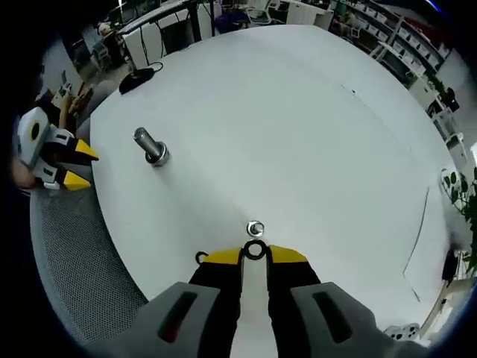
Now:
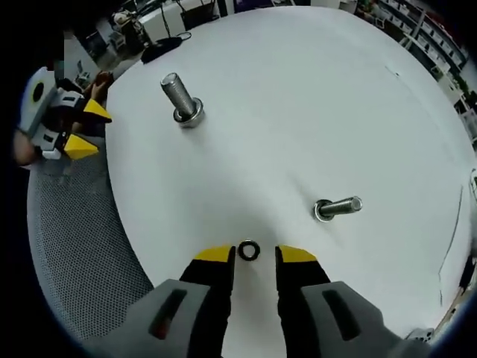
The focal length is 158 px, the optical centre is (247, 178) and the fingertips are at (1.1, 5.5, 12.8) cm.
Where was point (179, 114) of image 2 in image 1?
[149, 156]
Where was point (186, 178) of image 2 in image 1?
[158, 207]
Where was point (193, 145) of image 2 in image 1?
[162, 181]
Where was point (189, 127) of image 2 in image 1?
[158, 165]
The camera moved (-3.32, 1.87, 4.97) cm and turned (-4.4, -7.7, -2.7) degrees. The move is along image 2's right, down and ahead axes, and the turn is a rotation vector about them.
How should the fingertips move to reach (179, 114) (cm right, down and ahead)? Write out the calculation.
Match in image 1: (149, 156)
Lens distortion: too large to triangulate
Depth by eye ≈ 15.5 cm
Right of the camera ≈ -7.7 cm
Down from the camera ≈ -7.2 cm
From the fingertips = (right, down, depth) - fingertips = (-7.7, -7.2, 15.5) - (1.1, 5.5, 12.8) = (-8.8, -12.7, 2.7) cm
Is that point where the fingertips would close? no
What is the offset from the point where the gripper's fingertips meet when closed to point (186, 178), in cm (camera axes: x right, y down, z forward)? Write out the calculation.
Match in image 1: (158, 207)
Lens distortion: too large to triangulate
Depth by eye ≈ 15.4 cm
Right of the camera ≈ -6.3 cm
Down from the camera ≈ 0.0 cm
From the fingertips = (right, down, depth) - fingertips = (-6.3, 0.0, 15.4) - (1.1, 5.5, 12.8) = (-7.4, -5.5, 2.6) cm
Is that point where the fingertips would close? no
